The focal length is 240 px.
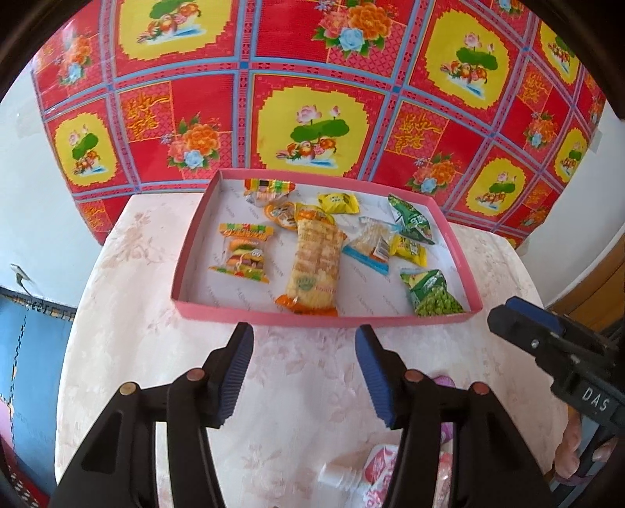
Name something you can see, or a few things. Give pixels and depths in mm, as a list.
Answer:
- pink tray [324,317]: 165 mm
- long cracker pack [314,263]: 196 mm
- green pea packet [434,296]: 176 mm

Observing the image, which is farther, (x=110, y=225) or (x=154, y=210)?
(x=110, y=225)

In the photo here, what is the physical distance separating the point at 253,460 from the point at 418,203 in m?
0.337

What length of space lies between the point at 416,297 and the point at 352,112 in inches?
7.50

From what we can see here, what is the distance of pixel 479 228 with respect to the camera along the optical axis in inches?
13.39

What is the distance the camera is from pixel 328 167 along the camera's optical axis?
10.17 inches

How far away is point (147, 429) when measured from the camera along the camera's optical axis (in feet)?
0.170

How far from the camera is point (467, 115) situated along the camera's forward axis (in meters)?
0.184

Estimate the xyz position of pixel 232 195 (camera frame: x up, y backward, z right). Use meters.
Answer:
(0.083, -0.266, -0.084)

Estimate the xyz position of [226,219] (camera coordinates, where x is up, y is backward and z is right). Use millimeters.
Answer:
(50, -242, -81)

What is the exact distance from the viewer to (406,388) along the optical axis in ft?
0.228

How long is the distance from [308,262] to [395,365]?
12.5 cm

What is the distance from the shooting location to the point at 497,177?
0.808 feet

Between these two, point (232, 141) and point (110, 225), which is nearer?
point (232, 141)

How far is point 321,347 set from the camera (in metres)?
0.180

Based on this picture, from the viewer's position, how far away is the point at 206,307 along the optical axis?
0.499ft

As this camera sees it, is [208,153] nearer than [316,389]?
No

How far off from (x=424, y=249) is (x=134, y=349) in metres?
0.301
